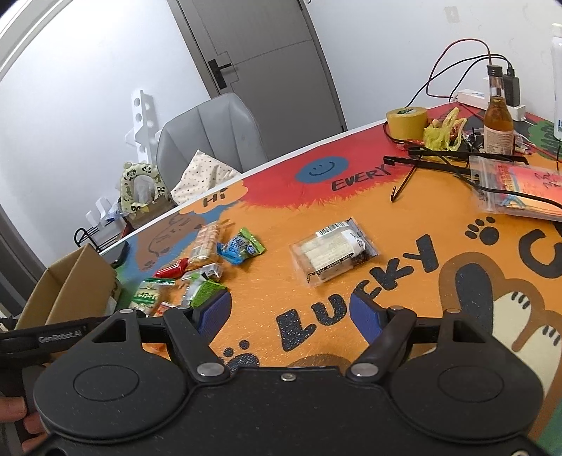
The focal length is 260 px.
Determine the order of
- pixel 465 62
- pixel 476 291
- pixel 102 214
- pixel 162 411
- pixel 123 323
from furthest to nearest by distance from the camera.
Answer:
1. pixel 102 214
2. pixel 465 62
3. pixel 476 291
4. pixel 123 323
5. pixel 162 411

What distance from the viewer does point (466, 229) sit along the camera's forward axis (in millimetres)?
227

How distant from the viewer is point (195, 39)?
1.342m

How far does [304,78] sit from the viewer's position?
1.659 metres

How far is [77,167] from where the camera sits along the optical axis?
1.570 metres

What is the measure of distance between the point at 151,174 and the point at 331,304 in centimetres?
160.8

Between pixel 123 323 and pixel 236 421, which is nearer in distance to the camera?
pixel 236 421

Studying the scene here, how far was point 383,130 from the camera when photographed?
1.601ft

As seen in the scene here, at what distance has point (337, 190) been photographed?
1.207 feet

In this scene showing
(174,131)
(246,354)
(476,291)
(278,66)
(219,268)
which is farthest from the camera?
(278,66)

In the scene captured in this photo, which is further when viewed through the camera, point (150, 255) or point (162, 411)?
point (150, 255)

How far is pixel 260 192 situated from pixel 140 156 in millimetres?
1593

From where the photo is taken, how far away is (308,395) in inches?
1.93

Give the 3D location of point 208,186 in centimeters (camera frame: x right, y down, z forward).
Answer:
(-31.6, -17.8, 99.0)

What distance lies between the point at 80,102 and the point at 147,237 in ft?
5.951

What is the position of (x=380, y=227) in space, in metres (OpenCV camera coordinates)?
(0.102, -0.005, 0.278)

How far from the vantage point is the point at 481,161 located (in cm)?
26.8

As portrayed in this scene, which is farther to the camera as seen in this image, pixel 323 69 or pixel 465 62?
pixel 323 69

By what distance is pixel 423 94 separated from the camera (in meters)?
0.809

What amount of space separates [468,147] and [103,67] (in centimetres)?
213.0

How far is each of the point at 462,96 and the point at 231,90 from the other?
5.084 ft

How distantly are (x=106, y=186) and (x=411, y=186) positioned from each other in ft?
7.163

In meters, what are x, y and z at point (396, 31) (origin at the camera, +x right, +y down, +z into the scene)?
(0.416, -0.774, 0.727)
